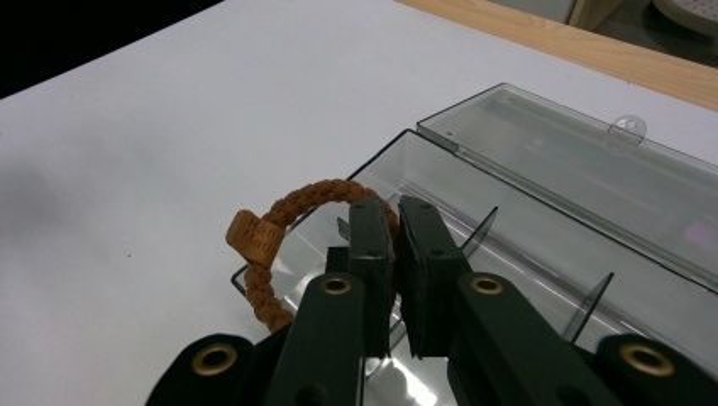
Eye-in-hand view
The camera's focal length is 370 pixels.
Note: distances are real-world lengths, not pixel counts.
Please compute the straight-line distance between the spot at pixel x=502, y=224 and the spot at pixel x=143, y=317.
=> 20.0 centimeters
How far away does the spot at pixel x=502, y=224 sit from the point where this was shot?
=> 19.6 centimeters
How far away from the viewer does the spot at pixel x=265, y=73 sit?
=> 32.8 centimeters
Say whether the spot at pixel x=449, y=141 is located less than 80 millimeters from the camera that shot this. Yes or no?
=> No
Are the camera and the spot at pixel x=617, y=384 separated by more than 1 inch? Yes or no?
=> Yes
